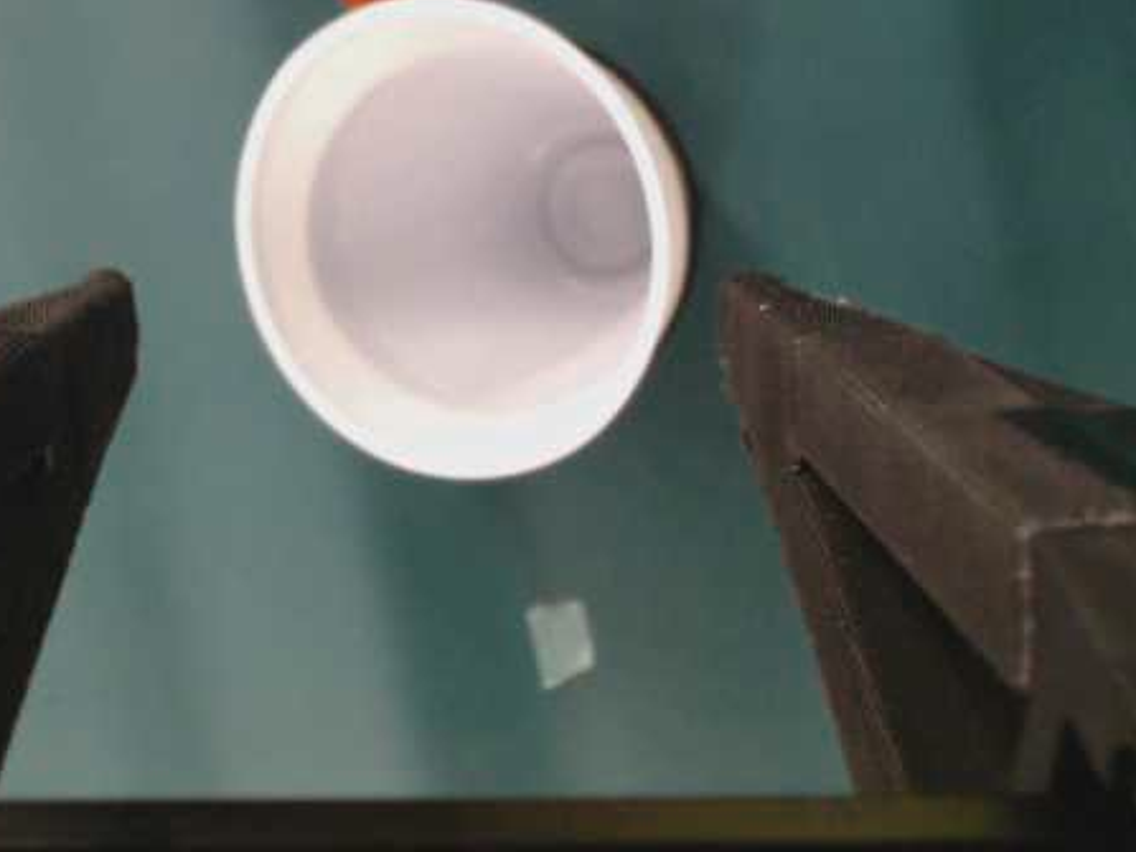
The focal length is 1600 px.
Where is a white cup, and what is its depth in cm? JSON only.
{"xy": [463, 197], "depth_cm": 32.4}
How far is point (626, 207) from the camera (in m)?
0.343
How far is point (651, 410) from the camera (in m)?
0.347
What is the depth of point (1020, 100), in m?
0.339
